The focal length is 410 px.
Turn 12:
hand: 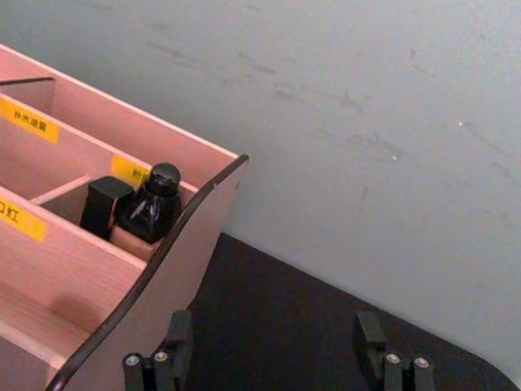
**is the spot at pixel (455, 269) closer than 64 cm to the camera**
yes

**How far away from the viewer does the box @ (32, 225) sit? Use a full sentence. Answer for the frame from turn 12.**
Seen from the camera, the box @ (32, 225) lies at a depth of 21 cm.

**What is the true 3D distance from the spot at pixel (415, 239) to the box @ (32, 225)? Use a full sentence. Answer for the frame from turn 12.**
The spot at pixel (415, 239) and the box @ (32, 225) are 34 cm apart.

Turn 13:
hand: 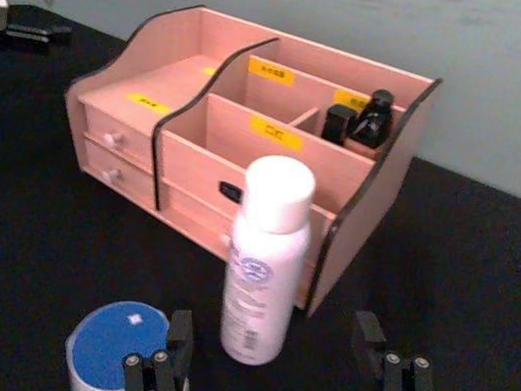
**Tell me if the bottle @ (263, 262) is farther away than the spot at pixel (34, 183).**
no

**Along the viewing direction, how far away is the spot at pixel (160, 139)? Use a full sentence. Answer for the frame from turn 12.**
The photo places the spot at pixel (160, 139) at a depth of 30 cm.

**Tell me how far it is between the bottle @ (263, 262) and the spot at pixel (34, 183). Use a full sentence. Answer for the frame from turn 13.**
Measured point to point, the bottle @ (263, 262) and the spot at pixel (34, 183) are 29 cm apart.

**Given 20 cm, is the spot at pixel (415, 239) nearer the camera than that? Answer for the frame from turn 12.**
no

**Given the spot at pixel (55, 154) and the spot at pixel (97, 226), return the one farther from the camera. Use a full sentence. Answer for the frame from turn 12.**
For the spot at pixel (55, 154) versus the spot at pixel (97, 226), the deeper object is the spot at pixel (55, 154).

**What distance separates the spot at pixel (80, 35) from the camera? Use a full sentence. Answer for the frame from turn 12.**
The spot at pixel (80, 35) is at a depth of 43 cm.

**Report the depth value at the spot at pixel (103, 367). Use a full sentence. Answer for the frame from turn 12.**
The spot at pixel (103, 367) has a depth from the camera of 19 cm.

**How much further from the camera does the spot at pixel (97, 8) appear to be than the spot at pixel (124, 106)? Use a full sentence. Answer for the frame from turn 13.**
With the spot at pixel (124, 106) set to zero depth, the spot at pixel (97, 8) sits at 37 cm.

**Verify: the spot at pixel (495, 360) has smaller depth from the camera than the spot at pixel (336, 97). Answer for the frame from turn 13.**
yes

